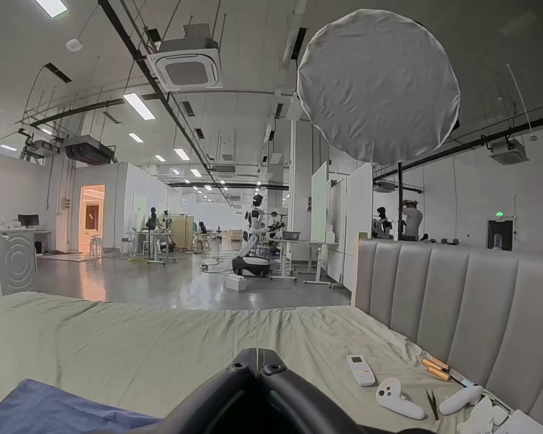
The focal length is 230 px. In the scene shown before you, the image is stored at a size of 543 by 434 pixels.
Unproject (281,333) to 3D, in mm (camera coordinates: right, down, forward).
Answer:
(40, 414, 758)

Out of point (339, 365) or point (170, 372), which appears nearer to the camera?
point (170, 372)

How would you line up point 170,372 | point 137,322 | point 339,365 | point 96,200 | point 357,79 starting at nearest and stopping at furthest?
point 170,372, point 339,365, point 137,322, point 357,79, point 96,200

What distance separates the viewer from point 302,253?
215.88 inches

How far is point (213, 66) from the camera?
2915mm

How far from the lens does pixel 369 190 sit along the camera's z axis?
2668 millimetres

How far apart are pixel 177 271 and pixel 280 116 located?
5.160m

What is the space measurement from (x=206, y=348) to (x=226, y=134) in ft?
25.422

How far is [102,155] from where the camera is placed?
18.910 ft

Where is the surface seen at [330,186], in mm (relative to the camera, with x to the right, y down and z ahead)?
(1031, -548, 4022)

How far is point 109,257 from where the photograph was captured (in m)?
5.373

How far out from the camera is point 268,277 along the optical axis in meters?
4.125

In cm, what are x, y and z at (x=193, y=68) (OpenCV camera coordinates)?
(-109.1, -223.9, 291.5)

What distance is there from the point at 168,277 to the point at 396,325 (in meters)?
3.924

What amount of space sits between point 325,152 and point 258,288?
4.418m

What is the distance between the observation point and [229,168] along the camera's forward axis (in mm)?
7452

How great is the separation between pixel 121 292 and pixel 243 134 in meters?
6.308

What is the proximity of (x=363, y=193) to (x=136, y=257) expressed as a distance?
5278 millimetres

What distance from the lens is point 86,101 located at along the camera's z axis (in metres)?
4.264

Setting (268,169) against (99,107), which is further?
(268,169)

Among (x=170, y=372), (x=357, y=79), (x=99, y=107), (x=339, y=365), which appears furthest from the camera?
(x=99, y=107)

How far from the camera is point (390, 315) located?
0.779 metres

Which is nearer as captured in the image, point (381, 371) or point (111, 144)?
point (381, 371)
